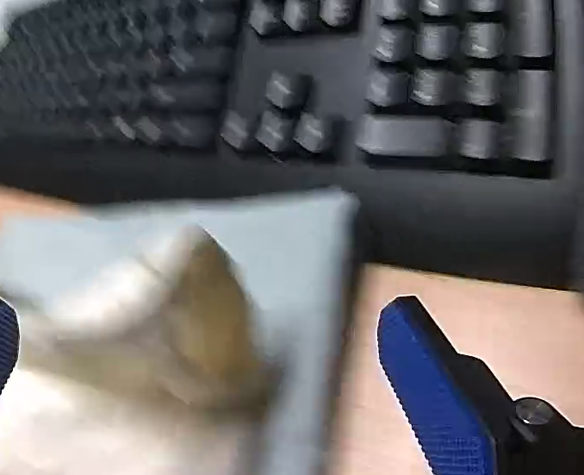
Prompt: Give the depth of the spot at (394,95) relative to the camera. Use inches. Roughly is fine. Tell me briefly.
Response: Close to 8 inches.

Prompt: How far does the camera sit from the spot at (122,143)? Use inches. Roughly is fine. Tell me briefly.
Response: Depth: 11 inches.

Prompt: Let me know the depth of the spot at (40,290). Use inches. Roughly is fine. Tell me briefly.
Response: 10 inches or so.

Prompt: Please tell me the depth of the spot at (198,213) as seen from the camera. Use inches. Roughly is fine. Answer in a sentence.
Response: The depth is 9 inches.

Prompt: Do you think the spot at (219,409) or the spot at (19,203) is closer to the camera? Answer in a sentence.
Response: Pretty sure it's the spot at (219,409).

Prompt: i need the depth for the spot at (447,51)
Use inches. Roughly is fine. Tell me briefly.
Response: Depth: 7 inches.

Prompt: need distance the spot at (122,143) to the spot at (219,409)
Use inches. Roughly is fine. Tell me briefly.
Response: ~6 inches

